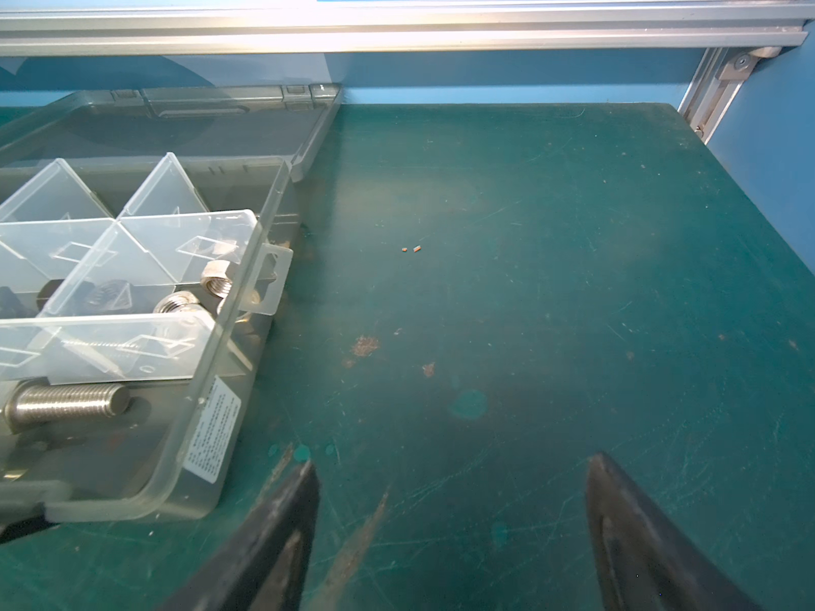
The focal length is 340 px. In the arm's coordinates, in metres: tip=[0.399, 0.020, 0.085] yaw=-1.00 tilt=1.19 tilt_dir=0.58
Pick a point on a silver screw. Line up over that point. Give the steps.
Silver screw: at (65, 406)
Spot straight below the gripper: (448, 541)
Gap right in the picture: about -0.195 m
Gap up in the picture: about 0.049 m
Picture right, in the arm's axes = (cos(yaw), sin(yaw)) = (cos(-1.00), sin(-1.00)) = (0.540, -0.841)
Picture up, in the arm's axes = (-sin(yaw), cos(yaw)) = (0.841, 0.540)
Move = gap right * picture right + gap up * picture up = -0.195 * (0.540, -0.841) + 0.049 * (0.841, 0.540) = (-0.064, 0.190) m
Target = tip + move = (0.399, 0.020) + (-0.064, 0.190) = (0.335, 0.210) m
Distance to move = sqrt((-0.064)^2 + 0.190^2) = 0.200 m
Already lined up (within 0.02 m)? 0.200 >= 0.02, so no
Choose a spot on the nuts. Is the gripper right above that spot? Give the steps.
Nuts: at (216, 283)
Spot straight below the gripper: (448, 541)
Gap right in the picture: about -0.145 m
Gap up in the picture: about 0.122 m
Picture right, in the arm's axes = (cos(yaw), sin(yaw)) = (cos(-1.00), sin(-1.00)) = (0.540, -0.841)
Picture up, in the arm's axes = (-sin(yaw), cos(yaw)) = (0.841, 0.540)
Move = gap right * picture right + gap up * picture up = -0.145 * (0.540, -0.841) + 0.122 * (0.841, 0.540) = (0.024, 0.188) m
Target = tip + move = (0.399, 0.020) + (0.024, 0.188) = (0.423, 0.208) m
Distance to move = sqrt(0.024^2 + 0.188^2) = 0.190 m
Lined up (within 0.02 m)? 0.190 >= 0.02, so no
